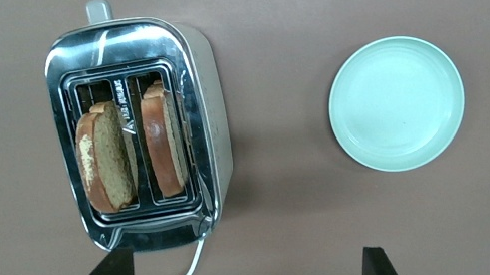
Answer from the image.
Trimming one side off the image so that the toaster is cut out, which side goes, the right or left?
left
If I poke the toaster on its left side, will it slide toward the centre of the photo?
yes
